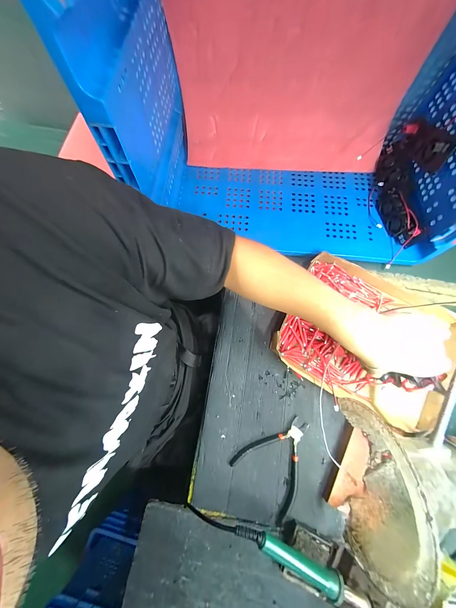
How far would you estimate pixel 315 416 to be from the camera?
0.420m

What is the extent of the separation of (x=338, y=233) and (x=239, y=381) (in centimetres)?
37.9

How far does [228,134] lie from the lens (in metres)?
0.520

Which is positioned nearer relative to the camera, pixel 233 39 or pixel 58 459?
pixel 58 459

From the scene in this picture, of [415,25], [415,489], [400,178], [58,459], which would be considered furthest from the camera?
[400,178]

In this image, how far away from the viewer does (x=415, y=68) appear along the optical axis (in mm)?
397

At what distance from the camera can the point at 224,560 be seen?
36.9 centimetres

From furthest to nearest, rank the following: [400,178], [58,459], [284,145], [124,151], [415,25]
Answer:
1. [284,145]
2. [400,178]
3. [415,25]
4. [124,151]
5. [58,459]

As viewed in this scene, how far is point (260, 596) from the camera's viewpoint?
14.16 inches

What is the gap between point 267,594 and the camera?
361 mm

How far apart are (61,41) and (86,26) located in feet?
0.112

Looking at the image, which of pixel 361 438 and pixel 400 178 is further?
pixel 400 178

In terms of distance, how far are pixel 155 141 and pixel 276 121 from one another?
0.288m

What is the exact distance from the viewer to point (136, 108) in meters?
0.303

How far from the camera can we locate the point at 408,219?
0.442 metres

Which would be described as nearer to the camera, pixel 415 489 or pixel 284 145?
pixel 415 489

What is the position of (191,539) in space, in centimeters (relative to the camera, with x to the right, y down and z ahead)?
(-6.2, 39.8, 37.9)

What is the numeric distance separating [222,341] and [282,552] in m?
0.317

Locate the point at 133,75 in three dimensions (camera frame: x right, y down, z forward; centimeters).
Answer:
(-12.2, -29.3, 28.7)

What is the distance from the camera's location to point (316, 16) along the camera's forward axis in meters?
0.355

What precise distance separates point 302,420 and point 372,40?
669mm

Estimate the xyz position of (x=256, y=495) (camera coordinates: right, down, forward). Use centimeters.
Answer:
(5.0, 33.7, 39.5)

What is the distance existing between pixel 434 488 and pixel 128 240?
1.437 ft
